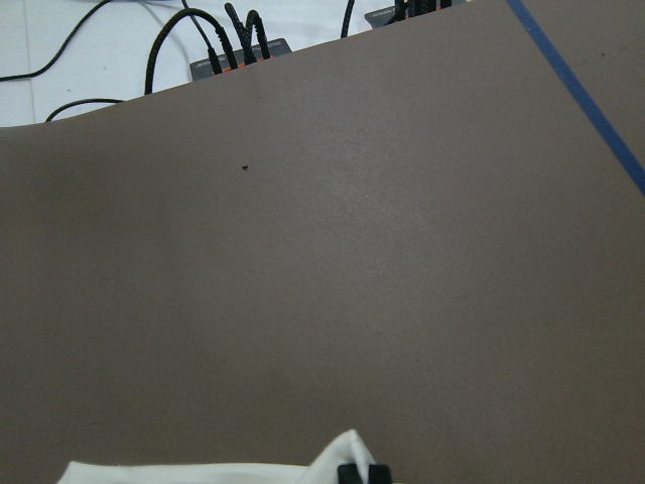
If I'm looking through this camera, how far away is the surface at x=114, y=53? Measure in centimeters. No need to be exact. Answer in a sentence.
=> In this image, the depth of the surface at x=114, y=53 is roughly 47 centimeters.
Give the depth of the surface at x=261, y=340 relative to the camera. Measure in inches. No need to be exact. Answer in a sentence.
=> The range from the camera to the surface at x=261, y=340 is 9 inches.
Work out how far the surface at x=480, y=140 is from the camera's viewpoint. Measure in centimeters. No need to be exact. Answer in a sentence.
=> Along the camera's viewing axis, the surface at x=480, y=140 is 28 centimeters out.
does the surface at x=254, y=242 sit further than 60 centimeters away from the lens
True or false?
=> False
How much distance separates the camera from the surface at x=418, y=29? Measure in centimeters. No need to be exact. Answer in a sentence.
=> The estimated depth of the surface at x=418, y=29 from the camera is 32 centimeters.
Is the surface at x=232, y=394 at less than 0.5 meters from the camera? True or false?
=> True
